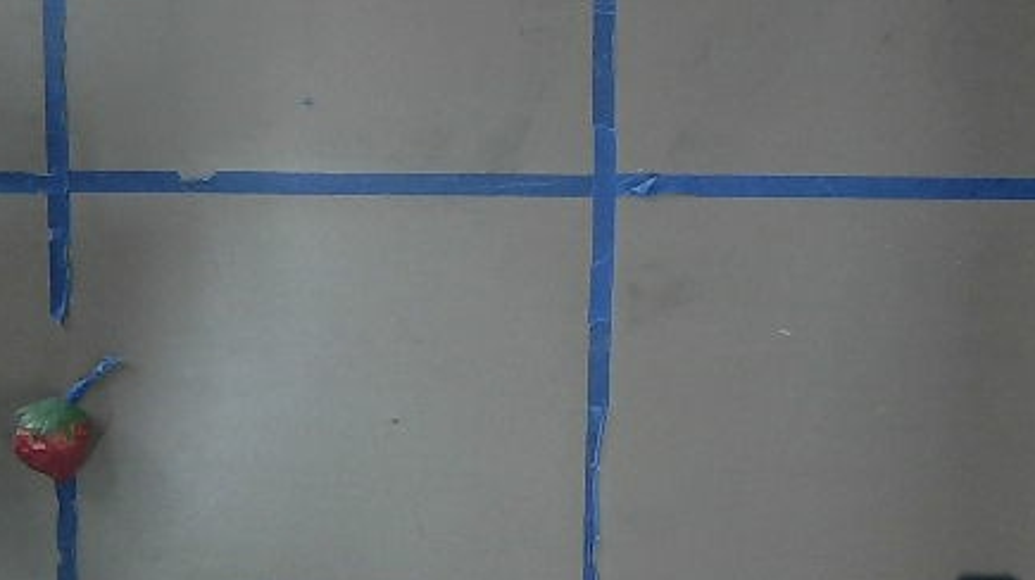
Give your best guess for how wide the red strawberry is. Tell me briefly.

About 33 mm.

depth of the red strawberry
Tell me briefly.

Depth: 478 mm.

